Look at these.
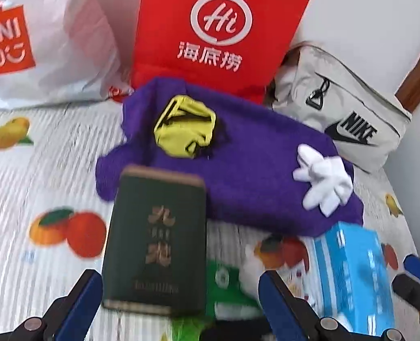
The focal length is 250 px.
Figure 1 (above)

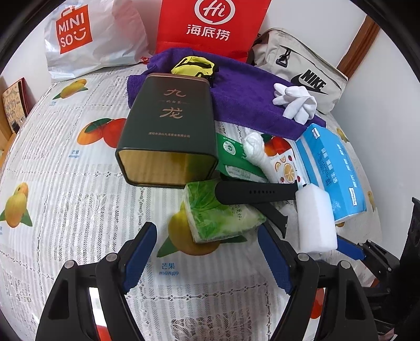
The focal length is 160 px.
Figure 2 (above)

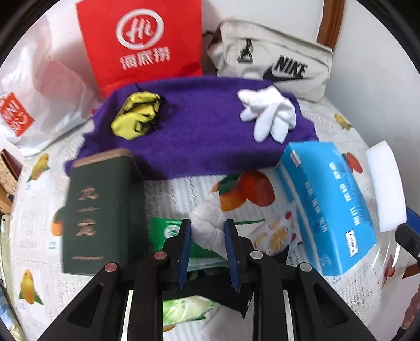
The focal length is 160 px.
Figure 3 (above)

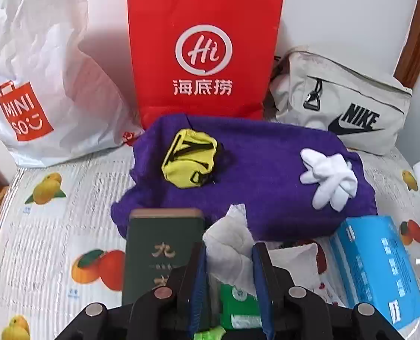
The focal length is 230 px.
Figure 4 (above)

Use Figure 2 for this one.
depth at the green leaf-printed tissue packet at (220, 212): 14.0 cm
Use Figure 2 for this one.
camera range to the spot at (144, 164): 12.0 cm
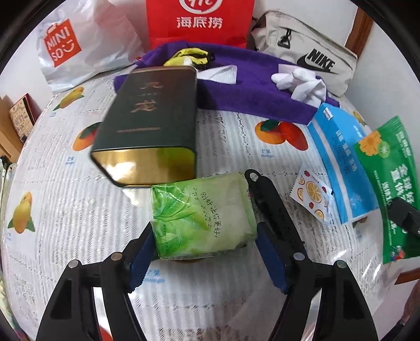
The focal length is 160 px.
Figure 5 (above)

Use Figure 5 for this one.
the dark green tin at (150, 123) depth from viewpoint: 9.9 cm
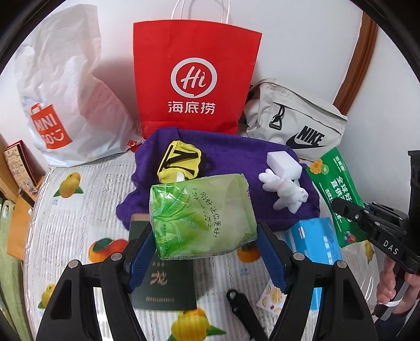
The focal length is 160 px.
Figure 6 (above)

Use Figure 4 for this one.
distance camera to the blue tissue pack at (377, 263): 19.1 cm
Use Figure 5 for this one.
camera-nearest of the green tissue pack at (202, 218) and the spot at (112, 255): the spot at (112, 255)
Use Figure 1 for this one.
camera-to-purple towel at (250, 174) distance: 34.1 cm
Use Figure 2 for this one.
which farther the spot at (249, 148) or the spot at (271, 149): the spot at (271, 149)
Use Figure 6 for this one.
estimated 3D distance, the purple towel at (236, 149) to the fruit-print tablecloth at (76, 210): 36.7 cm
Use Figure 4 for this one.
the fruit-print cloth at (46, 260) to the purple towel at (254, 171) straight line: 33.7 cm
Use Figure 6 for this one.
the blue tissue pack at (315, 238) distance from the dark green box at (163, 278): 22.8 cm
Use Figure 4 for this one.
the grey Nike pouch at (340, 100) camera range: 37.2 cm
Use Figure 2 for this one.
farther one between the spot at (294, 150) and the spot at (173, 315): the spot at (294, 150)
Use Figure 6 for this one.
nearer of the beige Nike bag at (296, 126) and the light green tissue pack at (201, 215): the light green tissue pack
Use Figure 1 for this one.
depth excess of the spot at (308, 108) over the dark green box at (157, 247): 25.1 cm
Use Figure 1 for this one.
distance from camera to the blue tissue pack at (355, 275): 22.8 cm
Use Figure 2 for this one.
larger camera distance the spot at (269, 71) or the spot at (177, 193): the spot at (269, 71)
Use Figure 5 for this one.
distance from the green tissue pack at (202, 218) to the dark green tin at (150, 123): 7.3 cm
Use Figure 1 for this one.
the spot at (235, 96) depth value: 40.3 cm
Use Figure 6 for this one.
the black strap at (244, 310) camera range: 17.4 cm
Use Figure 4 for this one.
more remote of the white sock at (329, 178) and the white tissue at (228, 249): the white sock
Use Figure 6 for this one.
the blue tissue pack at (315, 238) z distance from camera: 20.4 cm
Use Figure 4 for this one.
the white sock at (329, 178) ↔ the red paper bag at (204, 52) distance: 25.9 cm
